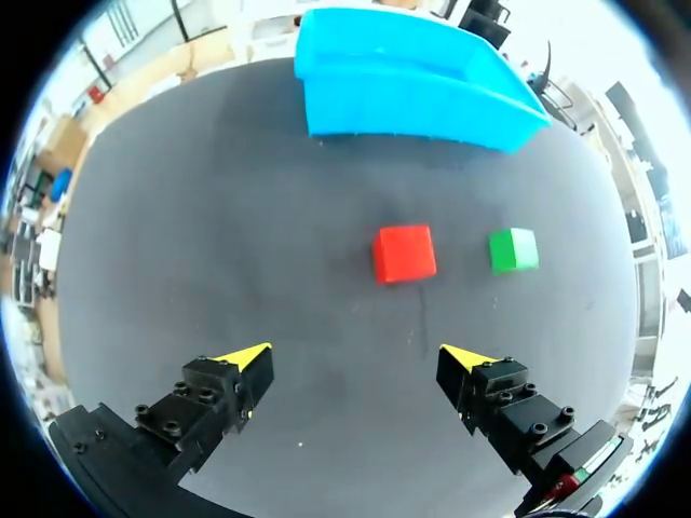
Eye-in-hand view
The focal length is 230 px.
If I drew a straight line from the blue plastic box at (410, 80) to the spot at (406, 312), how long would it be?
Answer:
6.2 inches
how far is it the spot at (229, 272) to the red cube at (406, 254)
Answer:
4.6 inches
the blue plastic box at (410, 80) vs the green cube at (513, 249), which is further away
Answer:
the green cube
